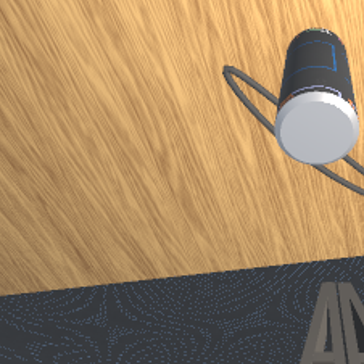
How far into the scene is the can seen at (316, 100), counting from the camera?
22.4 centimeters

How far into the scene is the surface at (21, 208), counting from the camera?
55.6 centimeters

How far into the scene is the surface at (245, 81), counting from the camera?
36.4 centimeters

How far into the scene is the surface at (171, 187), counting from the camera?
47.6 centimeters

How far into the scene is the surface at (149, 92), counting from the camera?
40.8 centimeters

